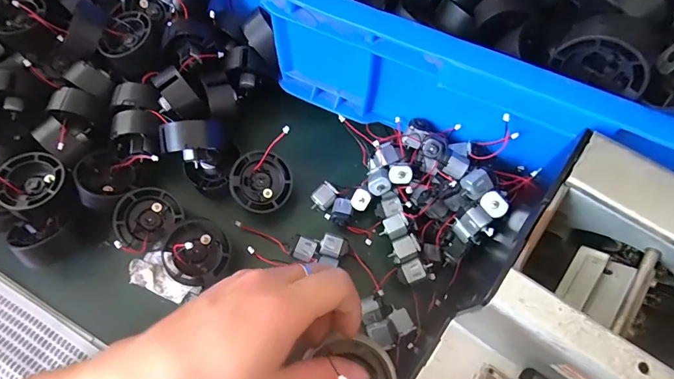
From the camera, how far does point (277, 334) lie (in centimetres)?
19.8

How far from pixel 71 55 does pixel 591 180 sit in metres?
0.433

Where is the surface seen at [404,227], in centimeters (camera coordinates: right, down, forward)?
(5.4, 3.1, 32.7)

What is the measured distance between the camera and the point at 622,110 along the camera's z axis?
240 millimetres

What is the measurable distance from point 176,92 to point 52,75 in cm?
16.3

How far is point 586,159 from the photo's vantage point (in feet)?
0.735

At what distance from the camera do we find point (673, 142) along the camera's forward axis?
0.770 feet

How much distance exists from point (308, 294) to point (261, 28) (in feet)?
0.838

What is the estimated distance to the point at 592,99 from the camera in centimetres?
24.3

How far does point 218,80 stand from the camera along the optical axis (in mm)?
352

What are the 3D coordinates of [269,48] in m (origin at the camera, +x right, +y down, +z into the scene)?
(-0.062, -0.129, 0.365)

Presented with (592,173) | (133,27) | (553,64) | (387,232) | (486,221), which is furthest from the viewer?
(133,27)

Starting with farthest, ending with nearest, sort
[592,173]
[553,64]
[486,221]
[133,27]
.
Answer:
1. [133,27]
2. [486,221]
3. [553,64]
4. [592,173]

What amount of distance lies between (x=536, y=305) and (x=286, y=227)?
0.240 metres

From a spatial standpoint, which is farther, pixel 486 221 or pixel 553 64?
pixel 486 221

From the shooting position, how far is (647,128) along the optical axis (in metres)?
0.238

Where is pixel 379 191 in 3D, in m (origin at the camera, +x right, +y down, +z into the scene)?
(0.035, 0.002, 0.338)

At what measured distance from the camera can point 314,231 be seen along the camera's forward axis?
0.375m

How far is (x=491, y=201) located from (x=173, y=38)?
303 millimetres

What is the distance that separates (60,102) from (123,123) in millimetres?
64

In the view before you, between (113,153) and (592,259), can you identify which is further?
(113,153)

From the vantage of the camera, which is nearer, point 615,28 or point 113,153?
point 615,28

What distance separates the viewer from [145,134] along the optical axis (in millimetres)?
353
